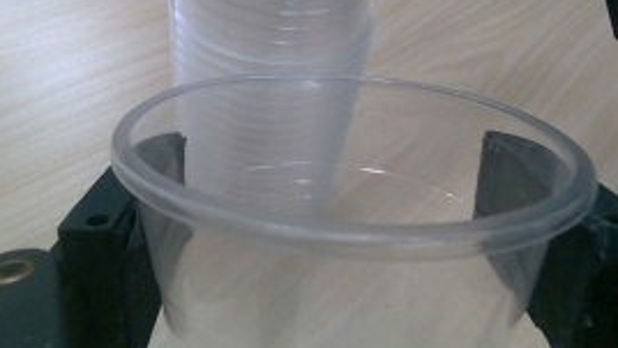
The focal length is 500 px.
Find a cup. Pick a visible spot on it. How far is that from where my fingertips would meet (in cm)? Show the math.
Where the fingertips would meet: pixel (326, 169), depth: about 11.4 cm
Cup: pixel (347, 300), depth: about 6.0 cm
Ahead = object depth - fingertip depth = 6.0 - 11.4 = -5.4 cm
Right of the fingertips: about -0.2 cm
Down from the fingertips: about 1.2 cm
Total distance = sqrt(ahead^2 + right^2 + down^2) = sqrt((-5.4)^2 + (-0.2)^2 + 1.2^2) = 5.5 cm
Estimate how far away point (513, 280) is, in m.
0.066
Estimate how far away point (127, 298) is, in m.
0.073
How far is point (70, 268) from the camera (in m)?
0.070
